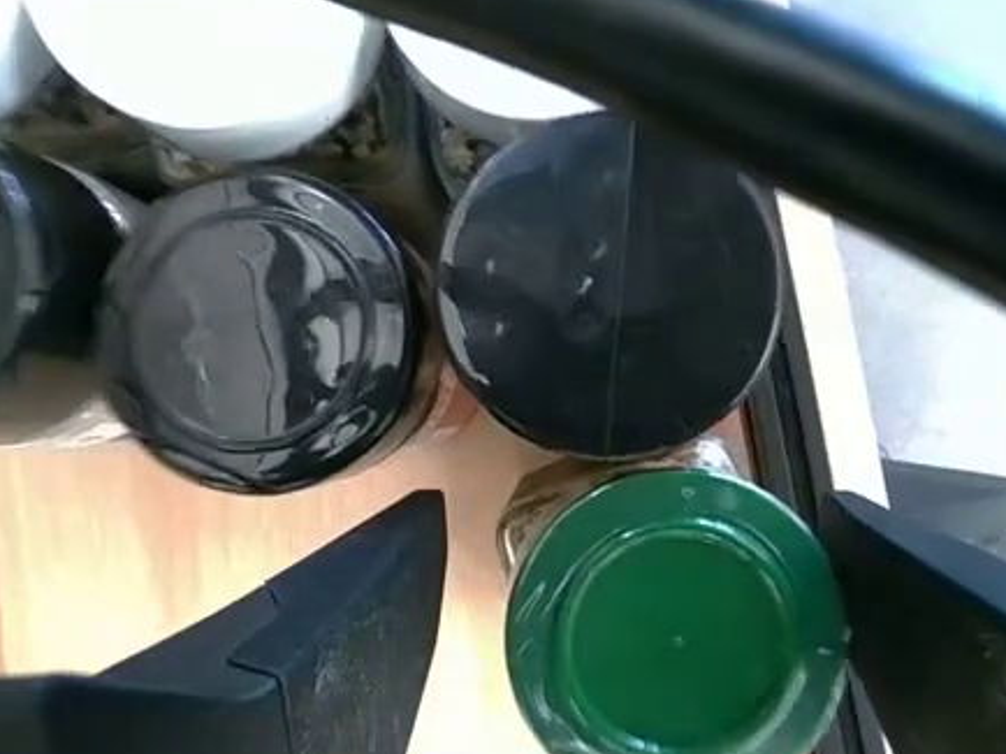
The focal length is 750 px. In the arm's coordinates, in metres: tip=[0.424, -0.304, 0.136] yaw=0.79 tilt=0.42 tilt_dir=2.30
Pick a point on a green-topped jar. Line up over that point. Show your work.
Green-topped jar: pixel (673, 634)
Spot straight below the gripper: (634, 518)
Error right in the picture ≈ 0.003 m
Error up in the picture ≈ -0.011 m
Picture right, in the arm's axes = (cos(yaw), sin(yaw)) = (cos(0.79), sin(0.79)) = (0.704, 0.710)
Picture up, in the arm's axes = (-sin(yaw), cos(yaw)) = (-0.710, 0.704)
Move = error right × picture right + error up × picture up = 0.003 × (0.704, 0.710) + (-0.011) × (-0.710, 0.704) = (0.010, -0.006) m
Goal = tip + move = (0.424, -0.304) + (0.010, -0.006) = (0.434, -0.310) m
Length of the move = √(0.010² + (-0.006)²) = 0.012 m
Lined up before the move (within 0.02 m)? 0.012 < 0.02, so yes
